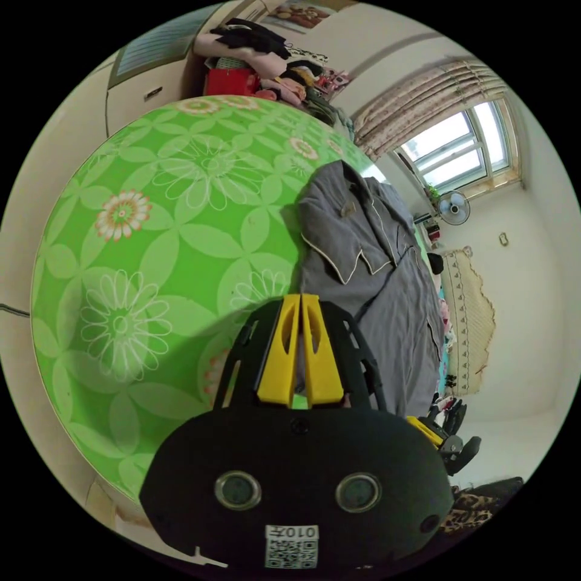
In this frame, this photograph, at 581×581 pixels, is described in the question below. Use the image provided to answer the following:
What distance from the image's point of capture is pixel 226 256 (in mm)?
185

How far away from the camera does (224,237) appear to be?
18.8 centimetres

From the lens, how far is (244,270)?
193 millimetres

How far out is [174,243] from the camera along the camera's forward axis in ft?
0.513

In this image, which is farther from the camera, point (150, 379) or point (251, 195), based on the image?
point (251, 195)

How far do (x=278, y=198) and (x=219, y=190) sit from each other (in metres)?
0.092

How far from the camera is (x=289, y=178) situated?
0.270 metres

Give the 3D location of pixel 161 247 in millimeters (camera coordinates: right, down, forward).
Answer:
(-142, -53, 148)

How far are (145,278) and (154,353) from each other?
7.6 centimetres

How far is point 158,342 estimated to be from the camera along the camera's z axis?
0.131 meters

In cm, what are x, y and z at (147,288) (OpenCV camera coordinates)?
(-14.6, -0.8, 13.4)

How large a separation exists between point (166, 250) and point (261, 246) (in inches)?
4.52

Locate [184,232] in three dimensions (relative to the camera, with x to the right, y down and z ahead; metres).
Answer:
(-0.124, -0.074, 0.164)

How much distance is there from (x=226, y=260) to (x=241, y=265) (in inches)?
0.73

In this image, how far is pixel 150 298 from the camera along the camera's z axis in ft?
0.443

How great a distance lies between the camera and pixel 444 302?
1860 mm

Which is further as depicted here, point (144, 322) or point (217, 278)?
point (217, 278)

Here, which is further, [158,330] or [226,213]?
[226,213]

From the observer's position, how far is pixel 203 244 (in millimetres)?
173

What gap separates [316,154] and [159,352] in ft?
1.692

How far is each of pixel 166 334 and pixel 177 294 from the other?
0.137 ft
